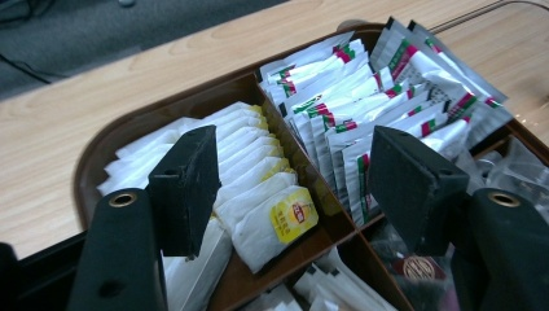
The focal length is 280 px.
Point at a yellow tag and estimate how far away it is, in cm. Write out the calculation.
Position in the image: (294, 217)
Edge pixels: (275, 229), (313, 202)
Span in the image = sqrt((313 - 275)^2 + (229 - 202)^2) = 47 px
Actual span: about 3.1 cm
Depth = focal length * actual span / span in the image = 280 * 3.1 / 47 = 18.5 cm
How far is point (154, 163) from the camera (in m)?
0.182
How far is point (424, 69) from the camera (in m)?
0.187
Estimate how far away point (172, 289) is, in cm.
15.3
